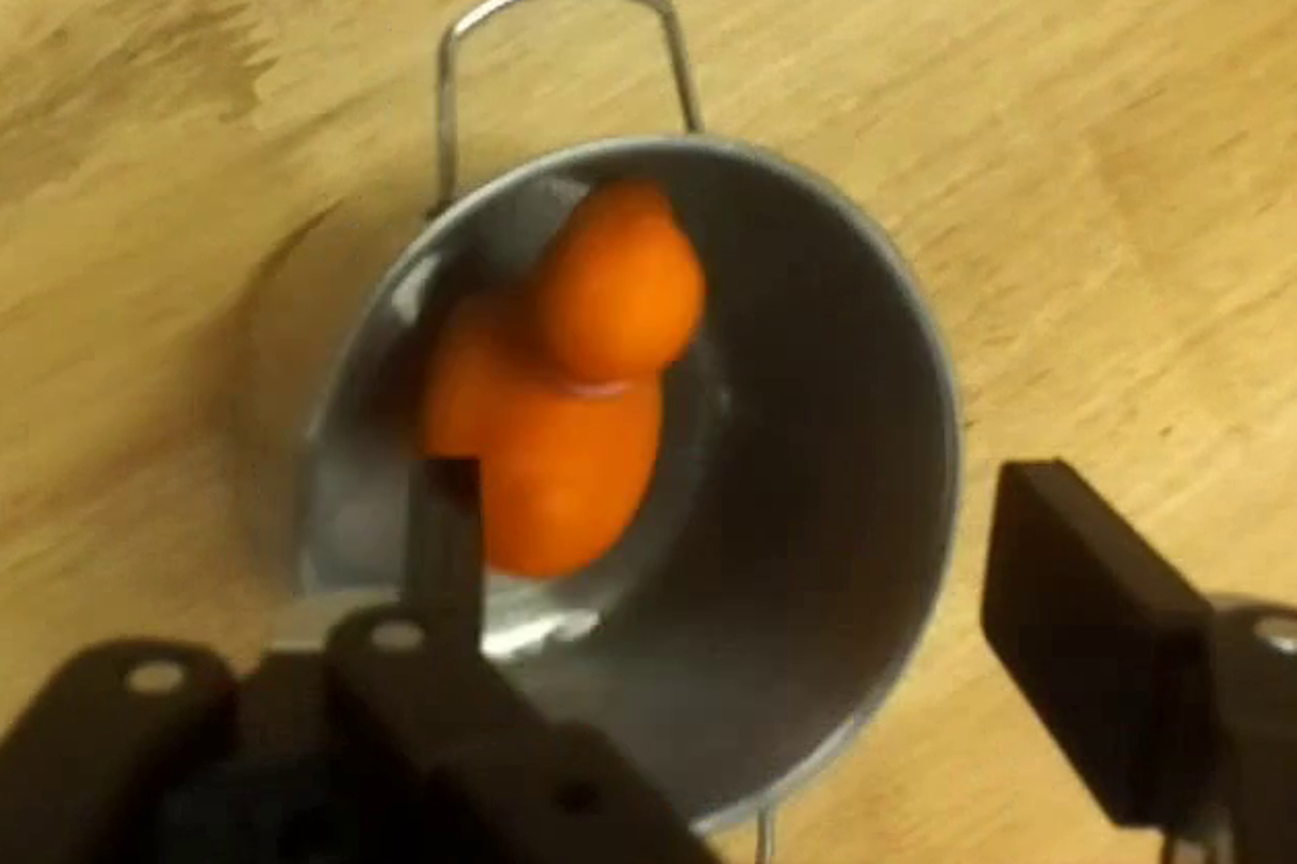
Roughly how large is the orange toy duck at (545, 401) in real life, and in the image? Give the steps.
Actual size ≈ 5.8 cm
Endpoints: (493, 568), (614, 182)
Apparent size = √((614 − 493)² + (568 − 182)²) = 405 px
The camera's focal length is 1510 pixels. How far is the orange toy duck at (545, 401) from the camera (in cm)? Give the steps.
Depth = focal length × actual size / apparent size = 1510 × 5.8 / 405 = 21.6 cm
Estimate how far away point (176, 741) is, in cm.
10.7
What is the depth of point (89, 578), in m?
0.246
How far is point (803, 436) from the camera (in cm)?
23.6
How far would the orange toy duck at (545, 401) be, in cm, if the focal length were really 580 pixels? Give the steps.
Depth = focal length × actual size / apparent size = 580 × 5.8 / 405 = 8.3 cm
